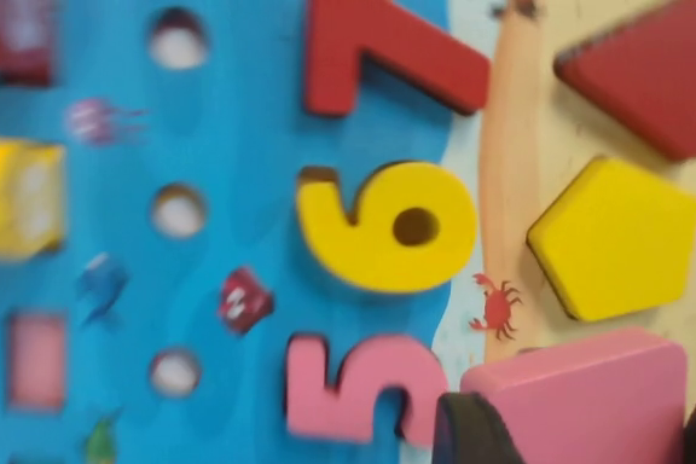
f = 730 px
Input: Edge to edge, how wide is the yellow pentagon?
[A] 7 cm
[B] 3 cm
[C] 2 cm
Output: B
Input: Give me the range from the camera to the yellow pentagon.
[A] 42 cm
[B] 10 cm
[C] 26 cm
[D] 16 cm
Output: D
